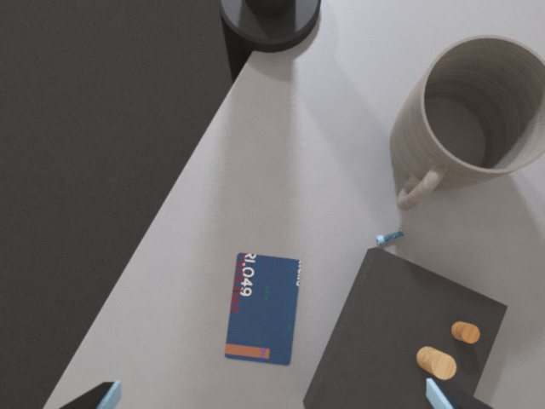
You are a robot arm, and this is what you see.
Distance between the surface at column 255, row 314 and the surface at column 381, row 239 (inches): 4.7in
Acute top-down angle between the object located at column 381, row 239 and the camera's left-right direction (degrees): 18°
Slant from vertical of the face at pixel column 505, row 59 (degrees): 1°
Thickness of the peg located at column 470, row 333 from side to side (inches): 0.5in
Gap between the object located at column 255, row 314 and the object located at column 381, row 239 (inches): 2.6in
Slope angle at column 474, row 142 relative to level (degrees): 0°
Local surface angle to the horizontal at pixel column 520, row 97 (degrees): 88°
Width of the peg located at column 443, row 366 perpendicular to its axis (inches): 0.7in
